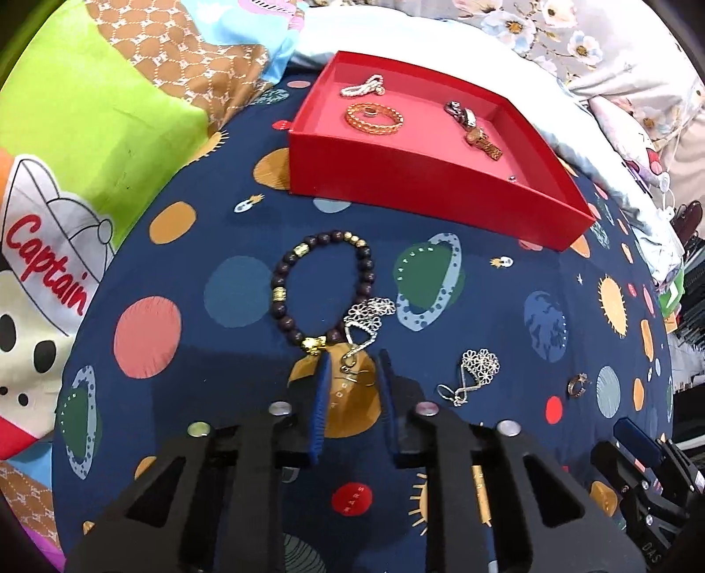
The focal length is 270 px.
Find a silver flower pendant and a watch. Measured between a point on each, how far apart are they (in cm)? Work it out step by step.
Silver flower pendant: pixel (364, 322), depth ≈ 14.0 cm
Watch: pixel (474, 128), depth ≈ 24.6 cm
Offset across the image ≈ 23.7 cm
Depth offset = 24.6 − 14.0 = 10.6 cm
Total distance = √(offset across the image² + depth offset²) = √(23.7² + 10.6²) = 26.0 cm
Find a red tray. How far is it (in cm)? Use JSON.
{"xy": [423, 185], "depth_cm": 15.6}
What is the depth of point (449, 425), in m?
0.067
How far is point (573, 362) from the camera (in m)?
0.150
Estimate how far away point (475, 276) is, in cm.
16.6
